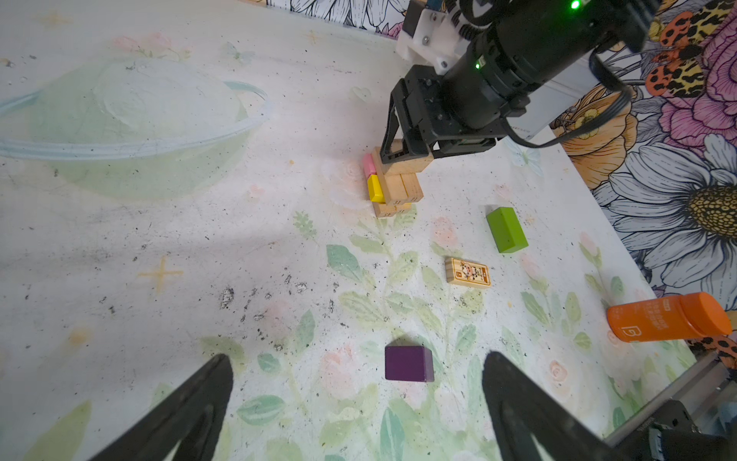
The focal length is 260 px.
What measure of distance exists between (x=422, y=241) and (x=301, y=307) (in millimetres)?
180

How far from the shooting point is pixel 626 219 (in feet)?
1.935

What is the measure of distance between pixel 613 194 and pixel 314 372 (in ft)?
2.485

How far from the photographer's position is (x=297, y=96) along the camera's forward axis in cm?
38.7

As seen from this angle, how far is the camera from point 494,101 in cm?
19.9

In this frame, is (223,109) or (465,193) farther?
(465,193)

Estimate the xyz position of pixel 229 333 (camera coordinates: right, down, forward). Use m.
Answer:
(-0.117, 0.094, 0.234)

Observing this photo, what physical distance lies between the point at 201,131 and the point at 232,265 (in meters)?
0.161

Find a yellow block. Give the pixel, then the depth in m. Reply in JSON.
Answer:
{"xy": [374, 188], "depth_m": 0.326}

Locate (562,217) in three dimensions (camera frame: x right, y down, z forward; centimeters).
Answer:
(39.2, -0.8, 49.9)

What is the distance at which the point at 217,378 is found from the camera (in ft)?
0.283

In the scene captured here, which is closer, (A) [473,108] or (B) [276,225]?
(A) [473,108]

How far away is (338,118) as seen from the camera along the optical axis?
0.398 m

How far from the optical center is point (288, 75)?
39.9cm

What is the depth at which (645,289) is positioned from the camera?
495 millimetres

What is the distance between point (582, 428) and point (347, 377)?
0.224 metres

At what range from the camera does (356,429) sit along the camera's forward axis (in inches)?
9.34

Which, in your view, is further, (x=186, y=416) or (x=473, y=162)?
(x=473, y=162)
